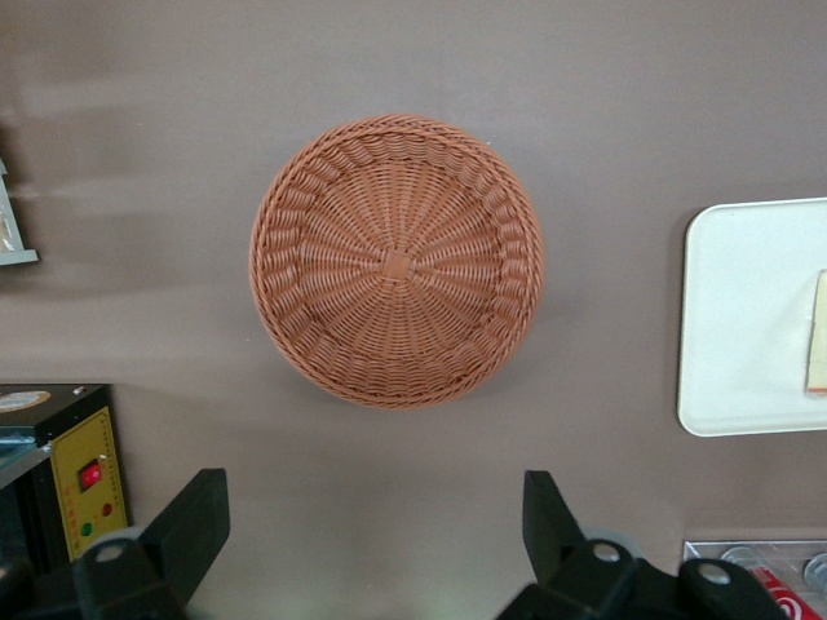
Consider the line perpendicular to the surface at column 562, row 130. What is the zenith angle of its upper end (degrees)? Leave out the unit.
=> 0
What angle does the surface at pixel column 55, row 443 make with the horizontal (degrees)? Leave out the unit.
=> 89
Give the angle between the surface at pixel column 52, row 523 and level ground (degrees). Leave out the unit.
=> 71
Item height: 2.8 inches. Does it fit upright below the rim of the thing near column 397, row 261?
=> no
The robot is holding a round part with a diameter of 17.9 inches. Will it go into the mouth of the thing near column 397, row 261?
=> no
